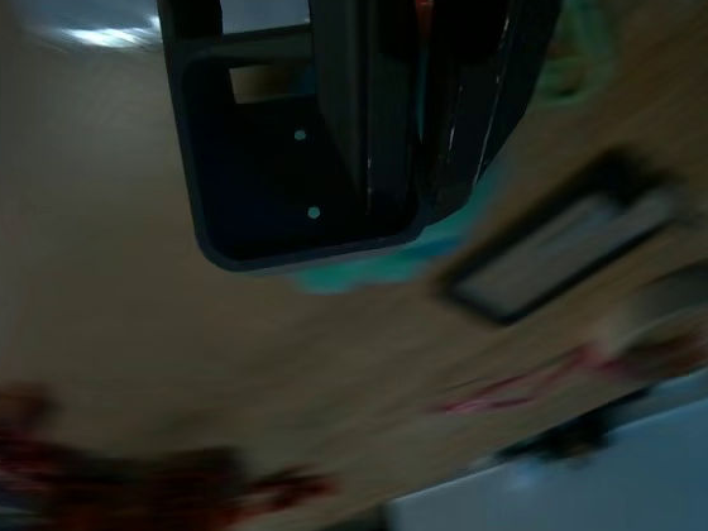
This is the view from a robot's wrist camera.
Input: Could you check if the point at x=249, y=436 is closer to the camera than 180 mm?
Output: No.
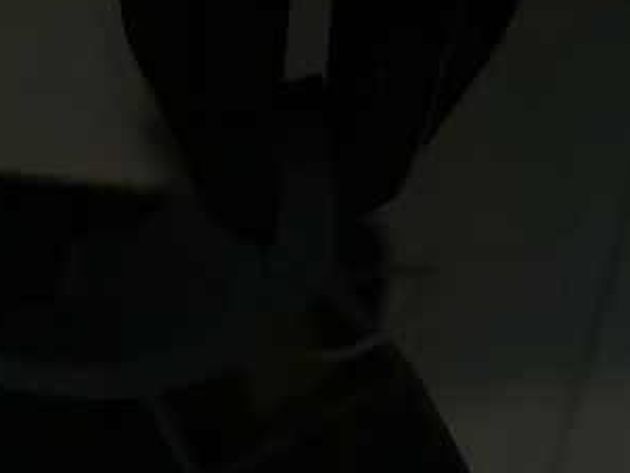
Input: Could you check if the point at x=327, y=252 is closer to the camera than 50 mm?
Output: No.
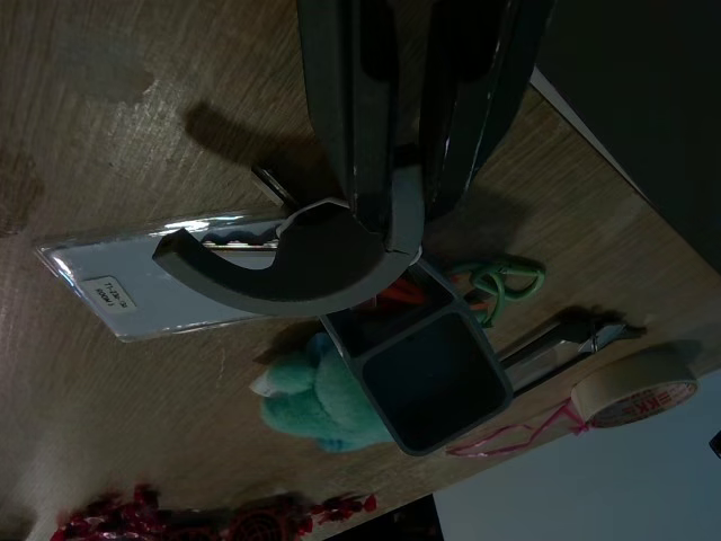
Input: Could you check if the point at x=572, y=411 is closer to the camera than 800 mm?
Output: Yes.
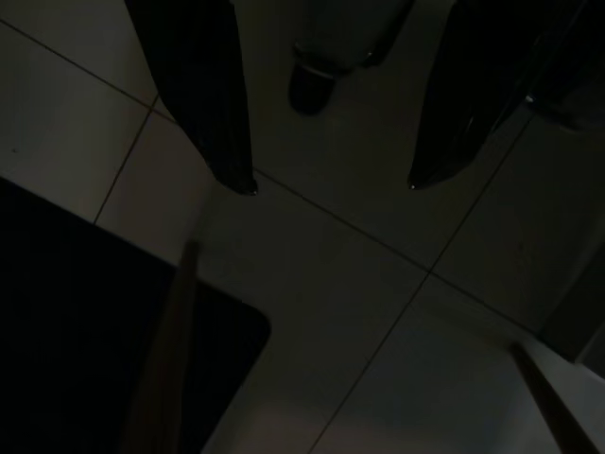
Input: Could you check if the point at x=364, y=248 is closer to the camera than 2000 mm?
Output: Yes.
